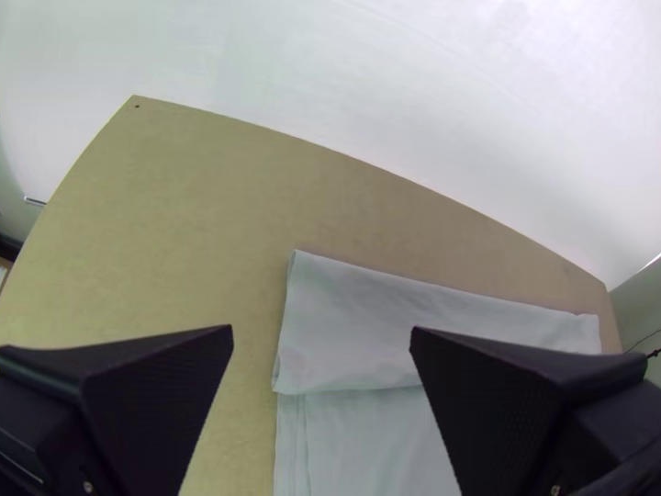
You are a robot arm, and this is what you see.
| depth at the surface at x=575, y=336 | 473 mm. |
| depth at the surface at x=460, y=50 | 325 mm. |
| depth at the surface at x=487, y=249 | 476 mm. |
